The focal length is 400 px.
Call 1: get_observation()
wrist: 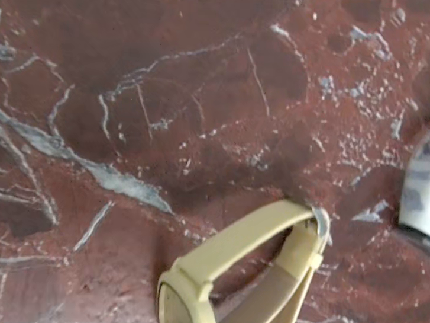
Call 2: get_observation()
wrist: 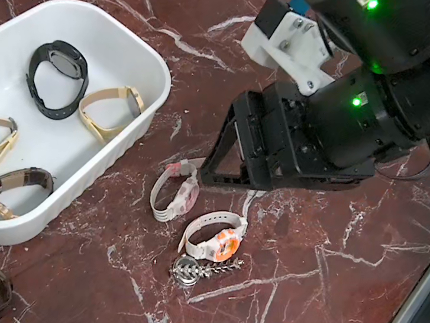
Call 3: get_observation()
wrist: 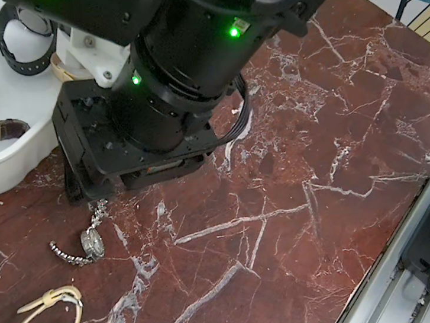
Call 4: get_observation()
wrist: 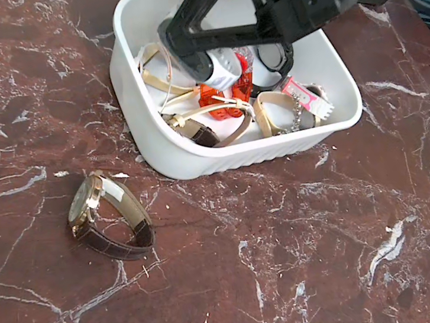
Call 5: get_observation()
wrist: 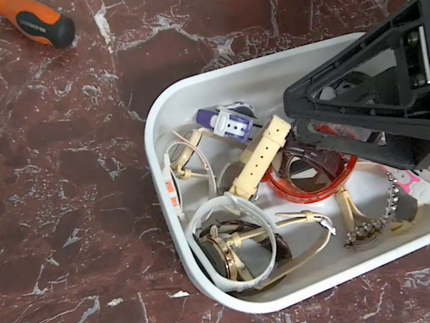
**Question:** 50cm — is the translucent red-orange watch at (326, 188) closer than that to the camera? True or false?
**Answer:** True.

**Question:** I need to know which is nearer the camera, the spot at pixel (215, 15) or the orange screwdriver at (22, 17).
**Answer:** The orange screwdriver at (22, 17).

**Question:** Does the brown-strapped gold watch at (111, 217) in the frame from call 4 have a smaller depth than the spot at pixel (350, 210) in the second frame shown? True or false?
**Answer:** True.

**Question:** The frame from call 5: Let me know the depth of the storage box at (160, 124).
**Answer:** 29.1cm.

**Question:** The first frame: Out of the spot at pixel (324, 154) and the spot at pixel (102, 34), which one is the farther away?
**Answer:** The spot at pixel (324, 154).

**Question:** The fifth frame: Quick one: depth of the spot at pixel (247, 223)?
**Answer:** 30.9cm.

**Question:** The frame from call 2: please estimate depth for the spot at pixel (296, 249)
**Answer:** 42.7cm.

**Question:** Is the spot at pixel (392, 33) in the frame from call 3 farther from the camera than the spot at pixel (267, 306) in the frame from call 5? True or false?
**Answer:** True.

